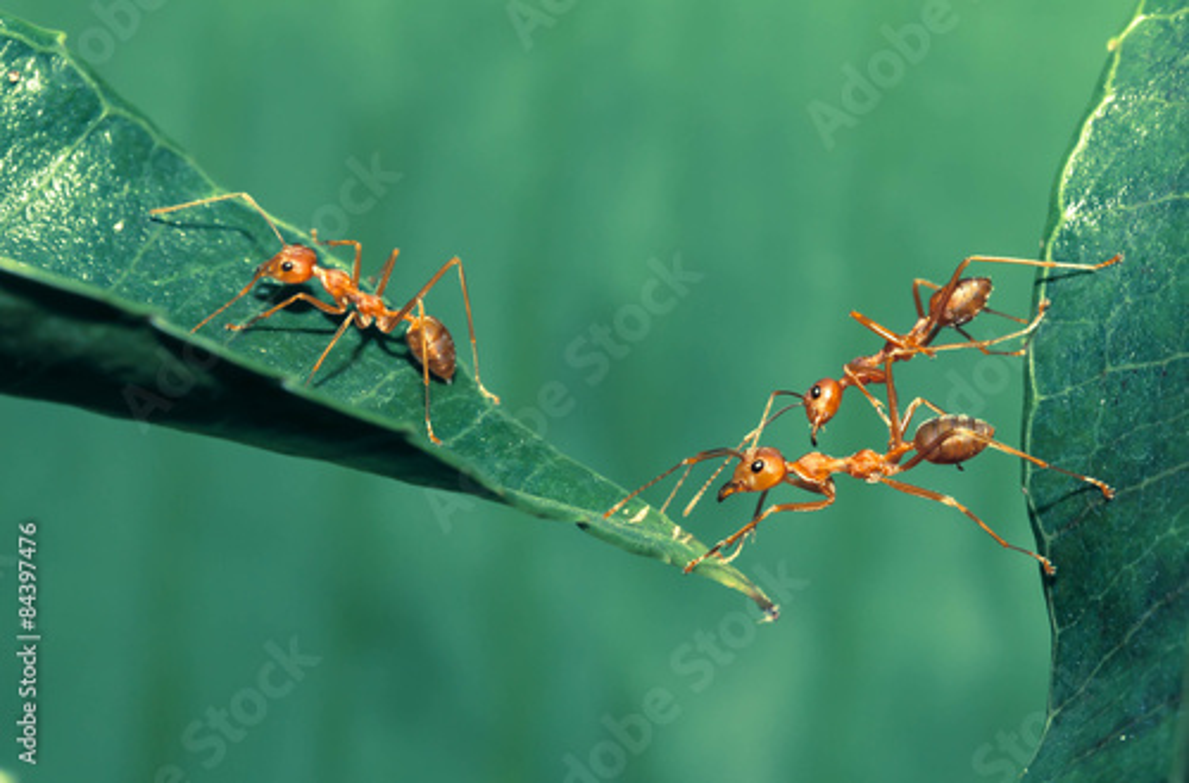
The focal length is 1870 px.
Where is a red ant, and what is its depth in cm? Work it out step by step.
Position in the image: (862, 462)
Endpoints: (605, 515), (1109, 486)
Size in pixels = √((1109 − 605)² + (515 − 486)²) = 505 px
Physical size ≈ 1.4 cm
Depth = focal length × physical size / size in pixels = 1870 × 1.4 / 505 = 5.2 cm
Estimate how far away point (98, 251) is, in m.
0.04
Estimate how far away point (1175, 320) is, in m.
0.03
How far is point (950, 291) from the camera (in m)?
0.05
